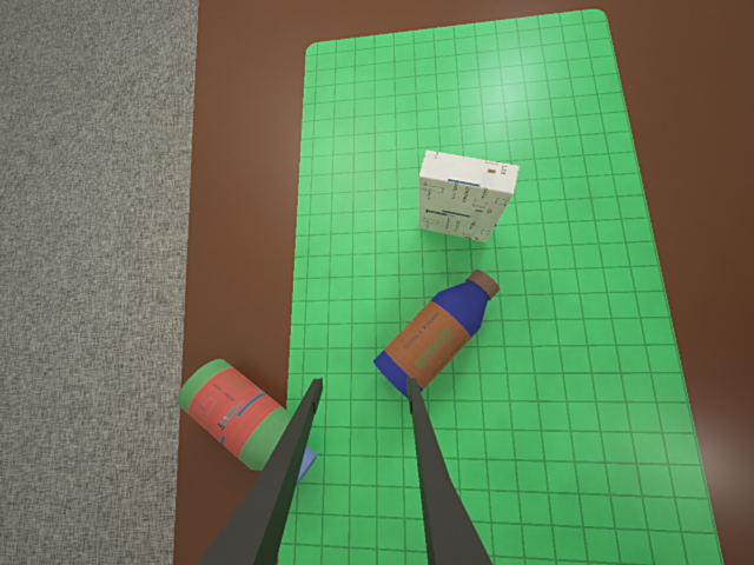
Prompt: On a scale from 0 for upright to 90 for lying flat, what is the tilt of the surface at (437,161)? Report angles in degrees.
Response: 90 degrees.

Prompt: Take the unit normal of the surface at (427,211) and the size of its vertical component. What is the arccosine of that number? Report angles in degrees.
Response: 90 degrees.

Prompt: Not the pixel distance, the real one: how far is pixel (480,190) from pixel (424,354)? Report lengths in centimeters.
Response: 14 cm.

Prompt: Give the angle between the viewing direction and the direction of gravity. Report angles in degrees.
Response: 15 degrees.

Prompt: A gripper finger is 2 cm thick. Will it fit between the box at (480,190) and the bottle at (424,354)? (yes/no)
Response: Yes.

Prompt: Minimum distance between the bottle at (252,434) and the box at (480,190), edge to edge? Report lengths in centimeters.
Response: 23 cm.

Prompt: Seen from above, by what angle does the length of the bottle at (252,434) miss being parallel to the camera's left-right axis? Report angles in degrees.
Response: 34 degrees.

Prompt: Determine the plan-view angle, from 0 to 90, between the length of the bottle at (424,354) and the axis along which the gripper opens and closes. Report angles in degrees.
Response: 45 degrees.

